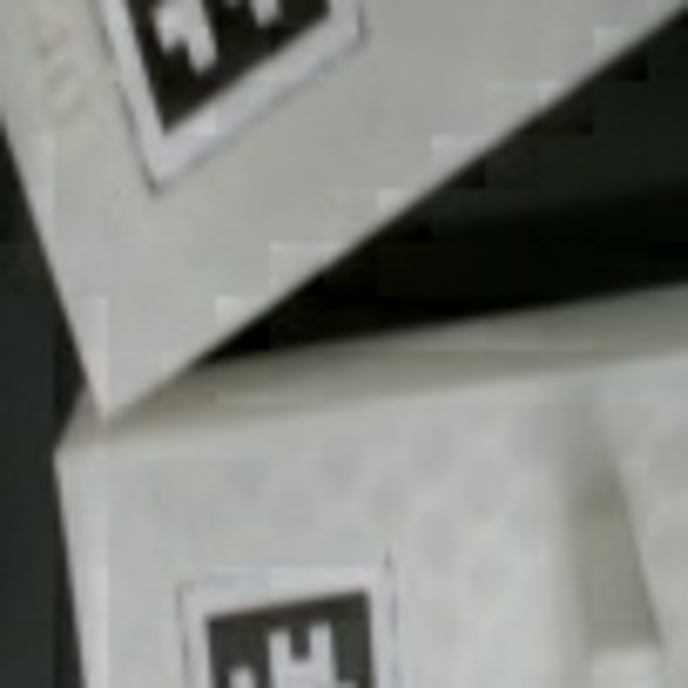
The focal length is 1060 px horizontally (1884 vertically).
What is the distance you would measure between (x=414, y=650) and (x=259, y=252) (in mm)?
34

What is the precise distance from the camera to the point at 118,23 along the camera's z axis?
115 mm

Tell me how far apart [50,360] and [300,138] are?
40mm

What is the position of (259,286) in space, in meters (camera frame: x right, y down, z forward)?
(-0.009, -0.004, 0.121)

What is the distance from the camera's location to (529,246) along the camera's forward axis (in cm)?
13.1

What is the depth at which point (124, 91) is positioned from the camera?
0.384ft

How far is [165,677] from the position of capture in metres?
0.13

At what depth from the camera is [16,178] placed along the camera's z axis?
13.2 cm

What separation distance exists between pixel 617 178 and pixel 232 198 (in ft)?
0.15

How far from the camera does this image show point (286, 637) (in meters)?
0.13

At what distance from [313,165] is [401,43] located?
0.01 meters

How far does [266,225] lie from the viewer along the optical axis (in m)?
0.12

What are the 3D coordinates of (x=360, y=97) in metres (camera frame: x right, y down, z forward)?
(0.002, -0.015, 0.116)

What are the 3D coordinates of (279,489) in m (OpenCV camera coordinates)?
(-0.008, 0.010, 0.126)

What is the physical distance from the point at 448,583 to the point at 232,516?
26 millimetres

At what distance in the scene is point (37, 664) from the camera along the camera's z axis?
14.6cm

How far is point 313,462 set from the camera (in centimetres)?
12.6
